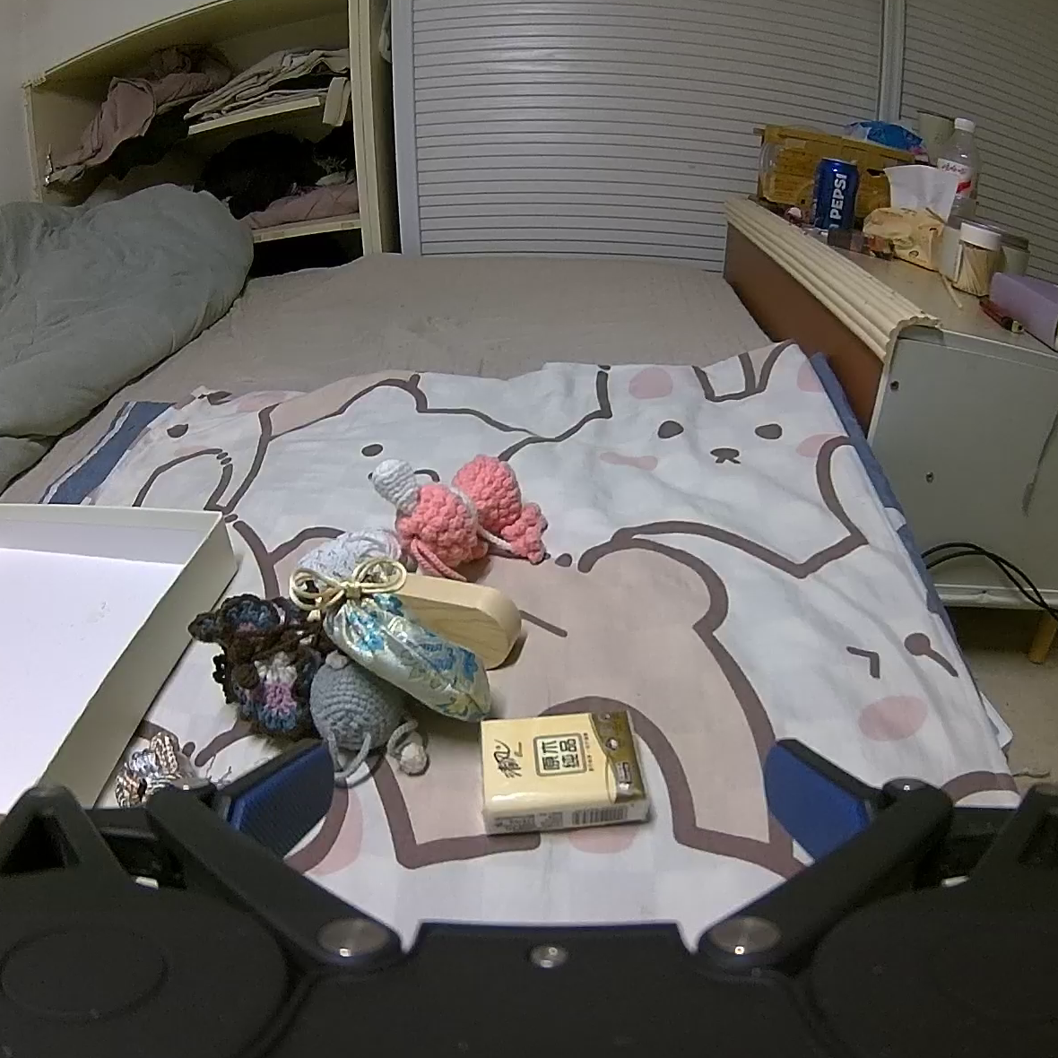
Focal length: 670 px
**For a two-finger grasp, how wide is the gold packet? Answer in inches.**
2.8

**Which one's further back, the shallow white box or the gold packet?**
shallow white box

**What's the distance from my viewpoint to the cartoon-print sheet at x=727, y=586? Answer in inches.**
16.3

